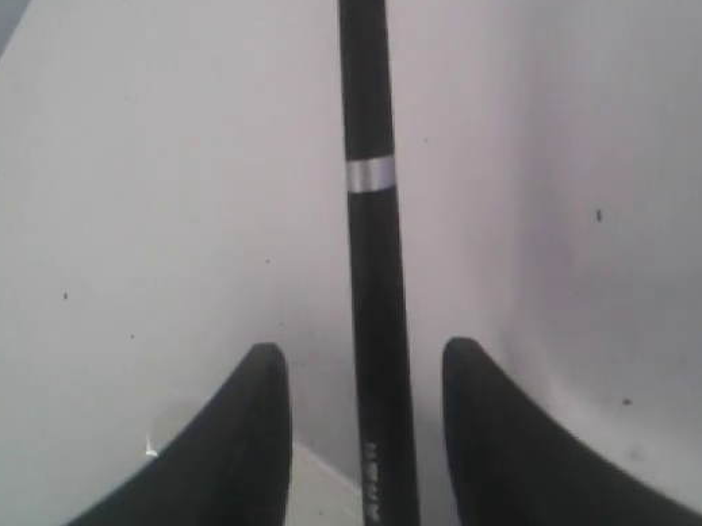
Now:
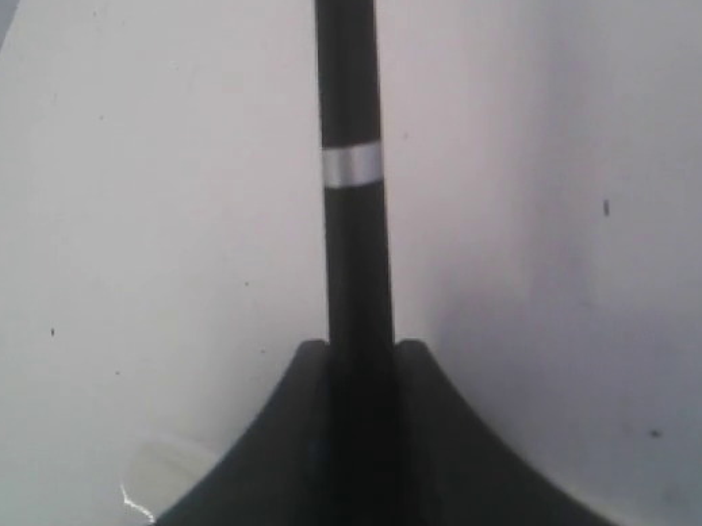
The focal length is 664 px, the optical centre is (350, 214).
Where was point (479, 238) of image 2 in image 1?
[486, 234]
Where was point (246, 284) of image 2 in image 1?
[267, 262]
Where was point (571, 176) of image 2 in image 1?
[569, 186]
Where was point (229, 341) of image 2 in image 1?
[248, 312]
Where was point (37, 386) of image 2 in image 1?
[47, 347]
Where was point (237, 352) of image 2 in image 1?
[256, 322]
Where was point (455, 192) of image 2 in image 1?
[467, 193]
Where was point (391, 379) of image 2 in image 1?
moved
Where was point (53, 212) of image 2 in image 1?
[68, 185]
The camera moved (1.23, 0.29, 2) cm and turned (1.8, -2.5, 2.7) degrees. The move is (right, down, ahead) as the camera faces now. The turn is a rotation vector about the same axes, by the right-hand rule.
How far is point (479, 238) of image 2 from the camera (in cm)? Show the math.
In image 1: (486, 234)
Lens distortion: small
With the camera's turn undone = (486, 234) rotated by (-1.8, 2.5, -2.7) degrees = (518, 248)
Shift in x = 518 − 479 = 39 px
Pixels from centre = 518 − 350 = 168 px
Depth = (focal length × move right − pixels from centre × move ahead) / shift = (664 × 1.23 − 168 × 2) / 39 = (816.72 − 336) / 39 = 480.72 / 39 = 12.3 cm
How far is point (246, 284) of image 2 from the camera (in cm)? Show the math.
In image 1: (267, 262)
Lens distortion: small
With the camera's turn undone = (267, 262) rotated by (-1.8, 2.5, -2.7) degrees = (299, 286)
Shift in x = 299 − 246 = 53 px
Pixels from centre = 299 − 350 = -51 px
Depth = (focal length × move right − pixels from centre × move ahead) / shift = (664 × 1.23 − (-51) × 2) / 53 = (816.72 − (-102)) / 53 = 918.72 / 53 = 17.3 cm
